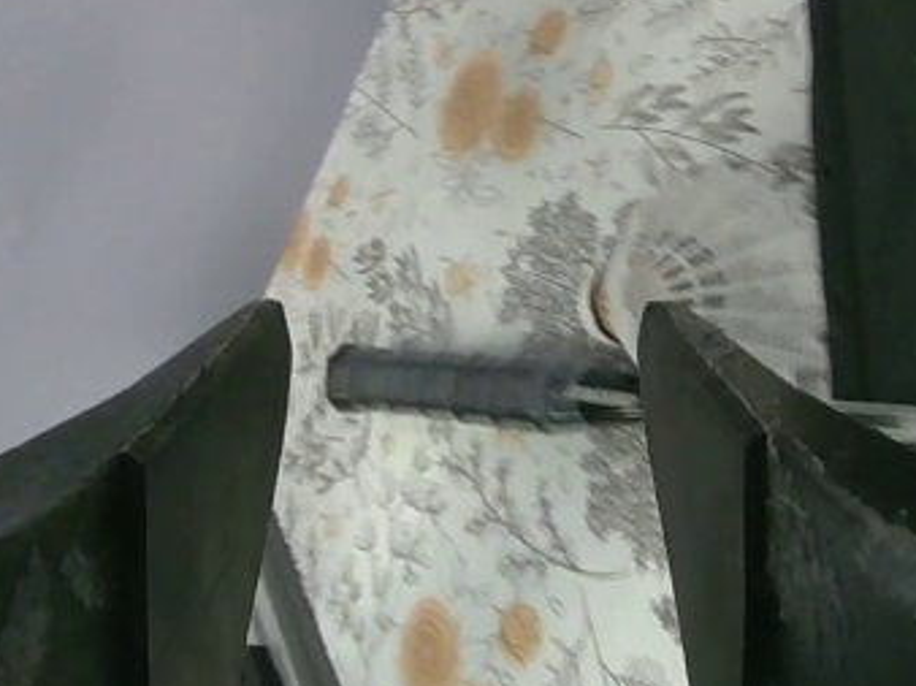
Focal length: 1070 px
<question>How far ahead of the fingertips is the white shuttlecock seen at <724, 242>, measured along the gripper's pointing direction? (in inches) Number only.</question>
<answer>4.3</answer>
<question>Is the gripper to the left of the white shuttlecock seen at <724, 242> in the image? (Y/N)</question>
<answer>Y</answer>
